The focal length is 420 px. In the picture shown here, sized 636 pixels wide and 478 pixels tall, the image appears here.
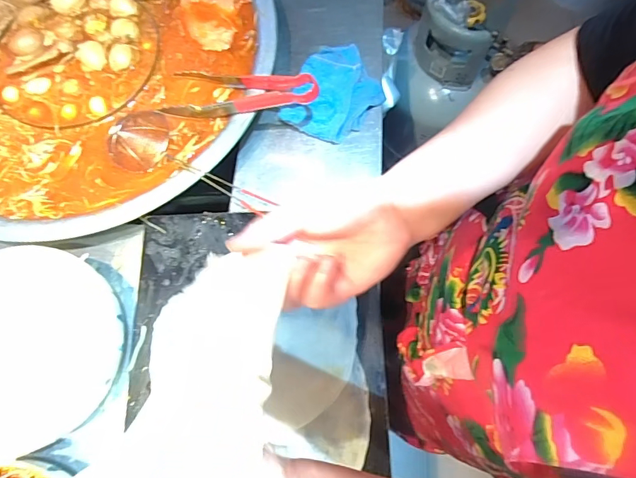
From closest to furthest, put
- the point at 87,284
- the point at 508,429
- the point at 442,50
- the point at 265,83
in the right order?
the point at 508,429, the point at 87,284, the point at 265,83, the point at 442,50

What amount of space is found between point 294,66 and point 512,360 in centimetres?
54.6

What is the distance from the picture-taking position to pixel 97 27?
63.4cm

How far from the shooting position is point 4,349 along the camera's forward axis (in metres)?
0.492

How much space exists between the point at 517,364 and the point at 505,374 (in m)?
0.016

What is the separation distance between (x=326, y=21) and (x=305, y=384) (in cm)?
54.7

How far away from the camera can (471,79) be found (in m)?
0.898

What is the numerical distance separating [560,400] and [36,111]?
2.300 ft

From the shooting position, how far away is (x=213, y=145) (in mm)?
565

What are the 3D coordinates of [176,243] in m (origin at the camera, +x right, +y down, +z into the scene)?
(-0.183, 0.005, 0.549)

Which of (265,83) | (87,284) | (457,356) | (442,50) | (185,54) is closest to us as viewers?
(457,356)

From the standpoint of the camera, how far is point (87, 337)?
1.629 feet

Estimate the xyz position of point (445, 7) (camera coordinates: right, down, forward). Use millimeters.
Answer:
(237, -429, 771)

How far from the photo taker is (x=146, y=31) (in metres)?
0.631

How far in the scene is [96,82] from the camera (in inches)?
24.03

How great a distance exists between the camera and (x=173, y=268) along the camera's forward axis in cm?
53.9

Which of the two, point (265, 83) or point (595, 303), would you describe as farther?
point (265, 83)

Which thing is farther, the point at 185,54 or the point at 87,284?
the point at 185,54

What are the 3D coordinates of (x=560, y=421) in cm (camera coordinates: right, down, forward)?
(12.0, 9.0, 21.1)

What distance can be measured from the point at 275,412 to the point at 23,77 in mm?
593

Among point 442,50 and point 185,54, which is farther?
point 442,50

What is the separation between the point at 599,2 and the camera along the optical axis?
1.528 metres

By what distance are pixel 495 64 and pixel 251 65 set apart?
0.539 m
